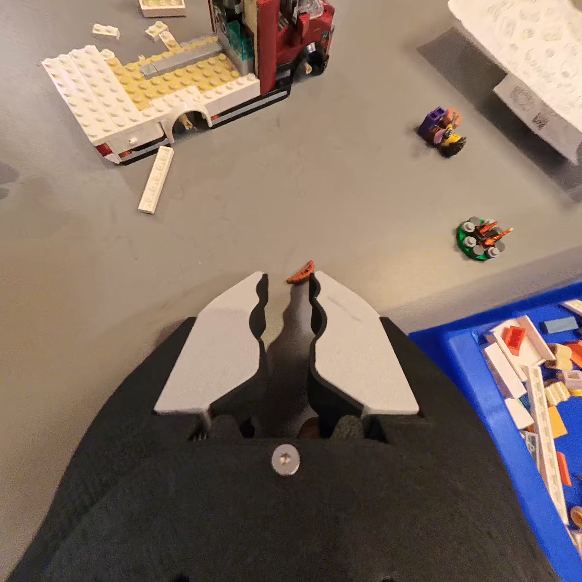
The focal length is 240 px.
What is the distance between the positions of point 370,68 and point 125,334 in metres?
0.278

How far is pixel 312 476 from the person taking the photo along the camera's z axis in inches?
1.87

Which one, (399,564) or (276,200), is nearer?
(399,564)

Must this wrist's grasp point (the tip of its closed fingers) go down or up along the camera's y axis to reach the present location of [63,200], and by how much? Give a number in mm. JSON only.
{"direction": "up", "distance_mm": 47}

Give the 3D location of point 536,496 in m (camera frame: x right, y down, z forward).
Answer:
(0.093, 0.078, 0.093)

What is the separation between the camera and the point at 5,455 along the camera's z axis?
0.118m

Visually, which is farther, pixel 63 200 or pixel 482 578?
pixel 63 200

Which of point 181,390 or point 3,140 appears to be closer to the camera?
point 181,390

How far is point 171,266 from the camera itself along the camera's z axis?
5.89 inches

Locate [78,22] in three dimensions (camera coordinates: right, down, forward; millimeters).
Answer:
(-159, -201, 183)

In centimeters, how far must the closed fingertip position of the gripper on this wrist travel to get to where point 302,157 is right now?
9.7

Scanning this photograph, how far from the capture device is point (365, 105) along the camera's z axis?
0.199 m

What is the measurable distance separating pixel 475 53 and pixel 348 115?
157 millimetres

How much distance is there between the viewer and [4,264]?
0.453 ft

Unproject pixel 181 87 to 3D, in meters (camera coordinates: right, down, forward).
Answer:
(-0.071, -0.132, 0.158)

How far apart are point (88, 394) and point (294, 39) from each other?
25.2 centimetres

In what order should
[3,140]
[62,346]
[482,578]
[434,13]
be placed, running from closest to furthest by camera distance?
1. [482,578]
2. [62,346]
3. [3,140]
4. [434,13]

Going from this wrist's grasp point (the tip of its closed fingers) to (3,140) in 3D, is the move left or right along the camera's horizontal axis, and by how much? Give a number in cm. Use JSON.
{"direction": "left", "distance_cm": 18.1}

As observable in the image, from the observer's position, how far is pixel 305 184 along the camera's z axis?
17.5cm

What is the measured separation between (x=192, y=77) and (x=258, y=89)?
0.142ft

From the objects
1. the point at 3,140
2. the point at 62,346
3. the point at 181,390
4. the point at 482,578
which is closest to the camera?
the point at 482,578

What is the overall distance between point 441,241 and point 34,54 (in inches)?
12.50

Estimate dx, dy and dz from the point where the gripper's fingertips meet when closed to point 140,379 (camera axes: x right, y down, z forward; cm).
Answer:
(-4.3, 3.4, -7.3)

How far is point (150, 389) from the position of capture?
0.223 ft

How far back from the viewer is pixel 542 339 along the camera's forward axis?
15.3cm

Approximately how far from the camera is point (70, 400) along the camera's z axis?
12.7 cm

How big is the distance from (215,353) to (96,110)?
0.166m
